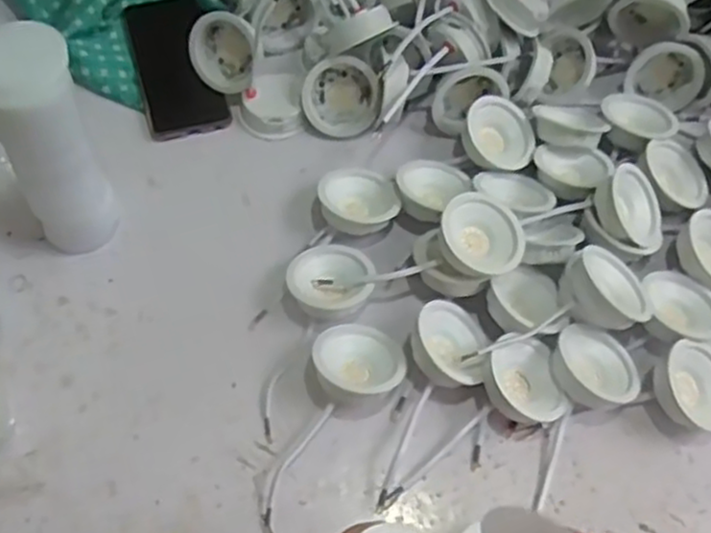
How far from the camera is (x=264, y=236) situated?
25.88 inches

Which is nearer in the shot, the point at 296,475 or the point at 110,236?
the point at 296,475

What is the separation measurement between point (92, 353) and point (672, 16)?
1.947ft

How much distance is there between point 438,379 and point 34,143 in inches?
13.37

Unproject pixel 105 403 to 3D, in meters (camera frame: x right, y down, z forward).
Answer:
(-0.196, 0.107, 0.589)

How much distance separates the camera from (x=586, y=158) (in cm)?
68.8

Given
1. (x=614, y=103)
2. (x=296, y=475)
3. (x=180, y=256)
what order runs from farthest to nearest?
(x=614, y=103)
(x=180, y=256)
(x=296, y=475)

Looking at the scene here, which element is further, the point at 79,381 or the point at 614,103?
the point at 614,103

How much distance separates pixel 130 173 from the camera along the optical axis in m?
0.680

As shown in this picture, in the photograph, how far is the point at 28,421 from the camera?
1.896ft

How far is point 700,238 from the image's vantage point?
649 millimetres

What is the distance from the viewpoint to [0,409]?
0.562 metres

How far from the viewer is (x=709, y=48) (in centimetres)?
69.3

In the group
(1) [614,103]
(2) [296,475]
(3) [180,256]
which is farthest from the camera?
(1) [614,103]

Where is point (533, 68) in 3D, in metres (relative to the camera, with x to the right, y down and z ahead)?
(0.163, -0.181, 0.689)

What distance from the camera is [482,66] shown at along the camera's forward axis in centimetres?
68.8

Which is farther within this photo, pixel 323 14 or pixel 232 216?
pixel 323 14

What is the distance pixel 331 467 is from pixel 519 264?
223 millimetres

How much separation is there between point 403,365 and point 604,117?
1.034ft

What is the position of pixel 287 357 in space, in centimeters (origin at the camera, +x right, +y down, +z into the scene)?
(-5.5, 7.3, 60.7)

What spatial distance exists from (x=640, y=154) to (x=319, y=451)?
395mm

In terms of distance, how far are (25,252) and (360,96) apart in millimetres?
330

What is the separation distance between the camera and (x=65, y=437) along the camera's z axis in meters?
0.575
